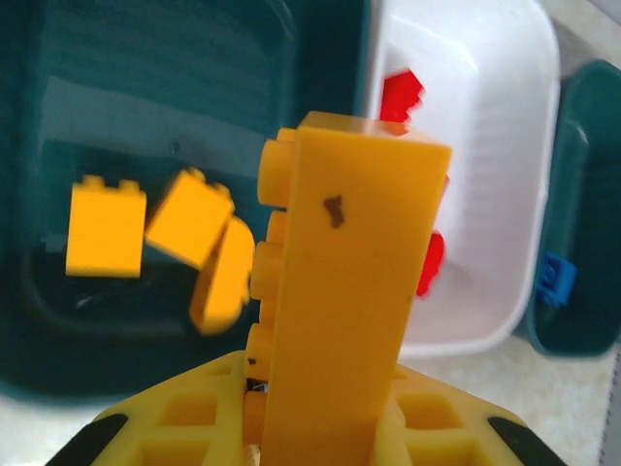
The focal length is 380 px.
Operator: Given the surface at 421,302 and the surface at 114,361, return the one farther from the camera.
Robot: The surface at 421,302.
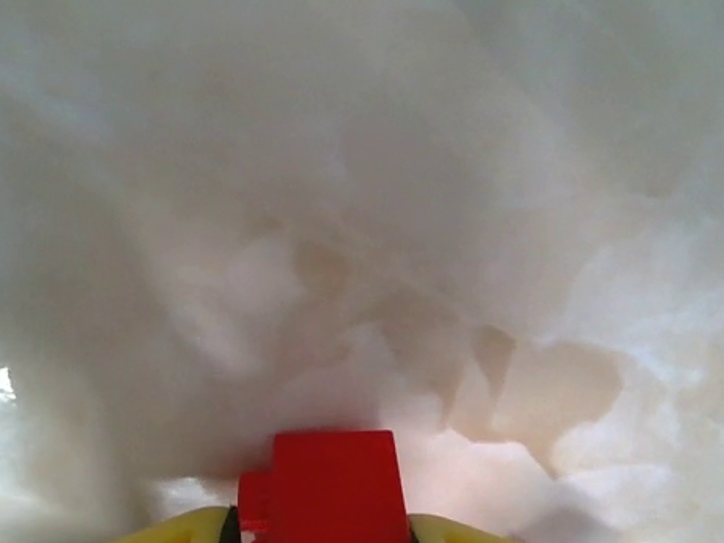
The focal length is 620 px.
Operator: Given the small red plastic lego brick at 329,532 and the surface at 534,397, return the one farther from the camera.
Robot: The surface at 534,397.
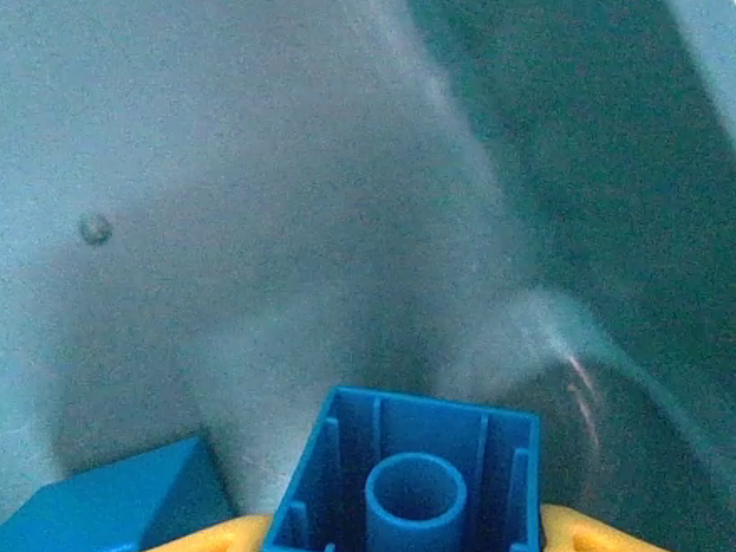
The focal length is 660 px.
Operator: Given the surface at 482,195 and the surface at 716,413, return the one farther from the camera.
Robot: The surface at 482,195.
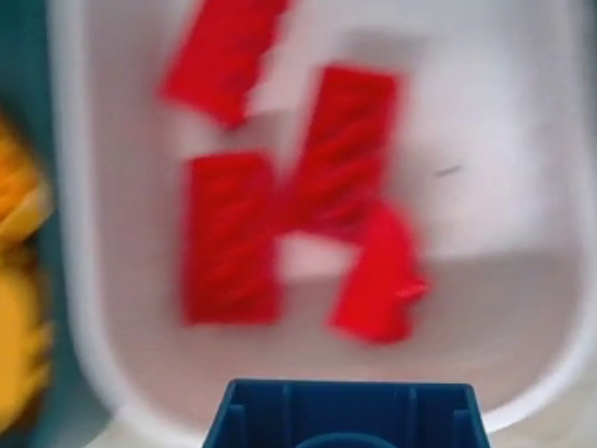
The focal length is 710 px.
Operator: Given the surface at 533,52 and the surface at 20,232, return the one farther from the camera.
Robot: The surface at 20,232.
